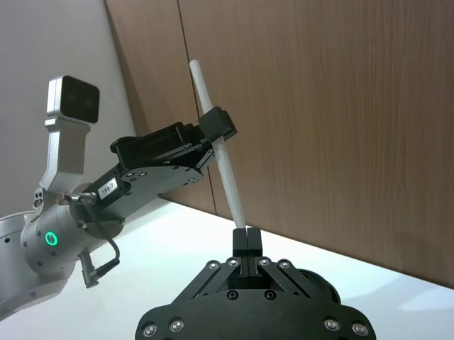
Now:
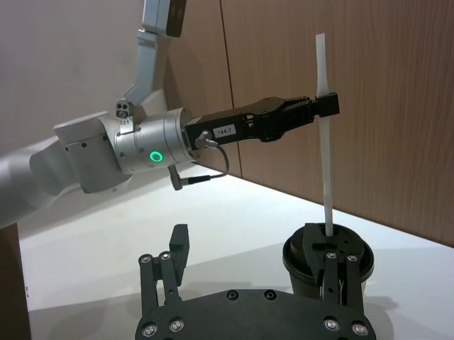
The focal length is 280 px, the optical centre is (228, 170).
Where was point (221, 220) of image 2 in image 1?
[196, 261]
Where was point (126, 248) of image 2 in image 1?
[99, 299]
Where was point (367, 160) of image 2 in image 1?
[331, 196]
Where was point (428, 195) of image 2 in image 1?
[387, 228]
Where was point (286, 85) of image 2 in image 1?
[252, 126]
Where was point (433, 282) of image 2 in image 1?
[398, 314]
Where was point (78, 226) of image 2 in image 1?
hidden
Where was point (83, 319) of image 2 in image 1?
out of view
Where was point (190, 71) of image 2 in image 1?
[160, 110]
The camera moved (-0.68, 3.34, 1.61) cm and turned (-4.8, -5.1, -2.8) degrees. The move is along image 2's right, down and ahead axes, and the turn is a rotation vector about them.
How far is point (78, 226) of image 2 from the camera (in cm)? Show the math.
Same point in image 1: hidden, so can't triangulate
Depth by eye ≈ 64.2 cm
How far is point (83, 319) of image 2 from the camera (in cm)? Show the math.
Same point in image 1: out of view, so can't triangulate
Depth by eye ≈ 38.2 cm
